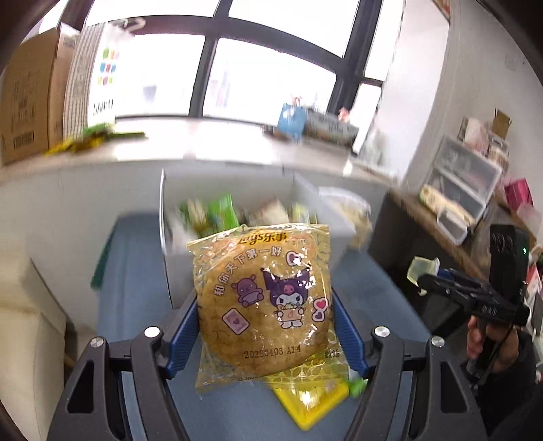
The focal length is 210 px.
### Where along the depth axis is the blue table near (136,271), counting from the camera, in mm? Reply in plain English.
Measured from the camera, the blue table near (136,271) is 292 millimetres away.

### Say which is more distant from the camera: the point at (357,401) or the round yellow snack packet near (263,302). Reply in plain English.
Of the point at (357,401) and the round yellow snack packet near (263,302), the one with the larger depth is the point at (357,401).

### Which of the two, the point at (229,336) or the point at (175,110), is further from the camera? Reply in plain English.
In this photo, of the point at (229,336) and the point at (175,110), the more distant one is the point at (175,110).

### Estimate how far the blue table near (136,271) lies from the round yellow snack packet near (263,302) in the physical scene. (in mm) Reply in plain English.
The round yellow snack packet near (263,302) and the blue table near (136,271) are 288 millimetres apart.

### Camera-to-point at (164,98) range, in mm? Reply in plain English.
Seen from the camera, the point at (164,98) lies at a depth of 688 millimetres.

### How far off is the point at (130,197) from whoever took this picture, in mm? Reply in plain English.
The point at (130,197) sits 375 millimetres from the camera.

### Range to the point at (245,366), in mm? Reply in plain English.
The point at (245,366) appears at a camera distance of 93 millimetres.

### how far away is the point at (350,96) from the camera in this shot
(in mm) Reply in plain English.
The point at (350,96) lies at roughly 895 millimetres from the camera.

